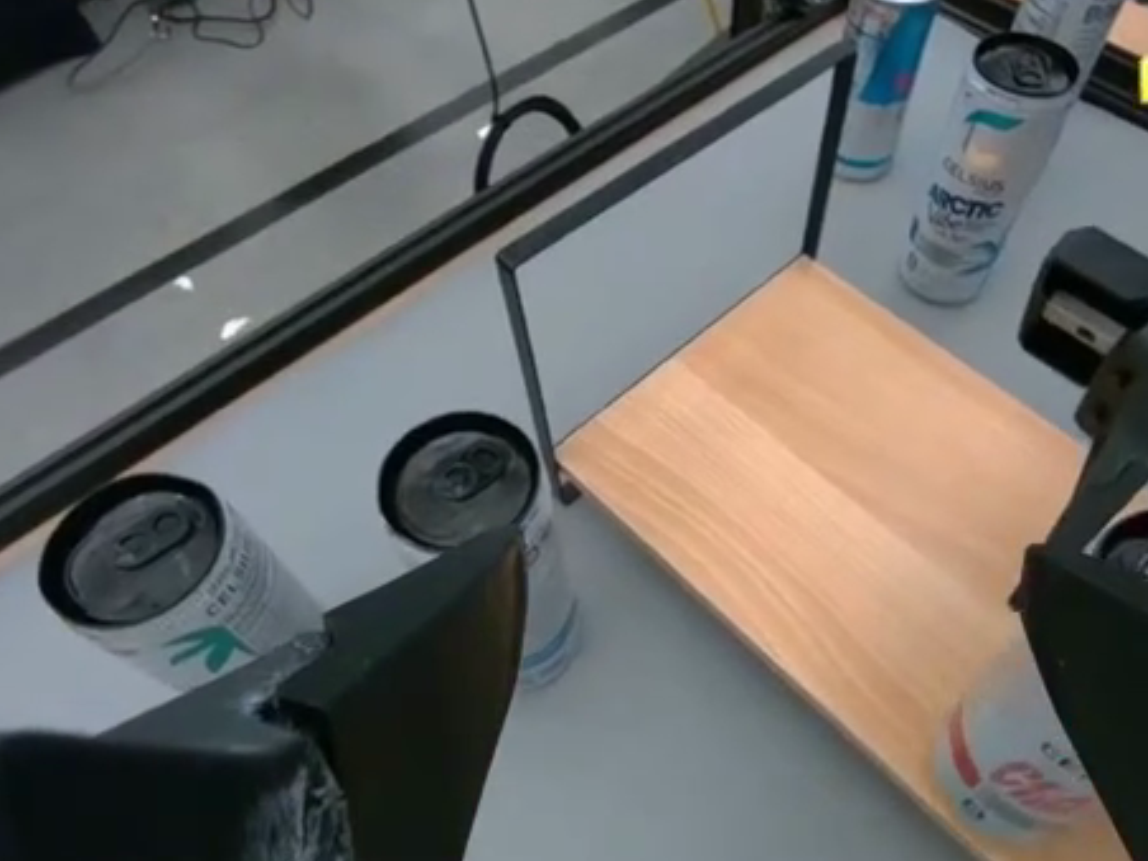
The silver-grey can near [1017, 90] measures 5.2 cm across.
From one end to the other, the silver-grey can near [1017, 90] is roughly 15.7 cm.
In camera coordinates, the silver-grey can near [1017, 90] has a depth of 40.4 cm.
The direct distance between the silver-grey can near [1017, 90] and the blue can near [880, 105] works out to 14.2 cm.
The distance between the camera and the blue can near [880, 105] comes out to 53.4 cm.
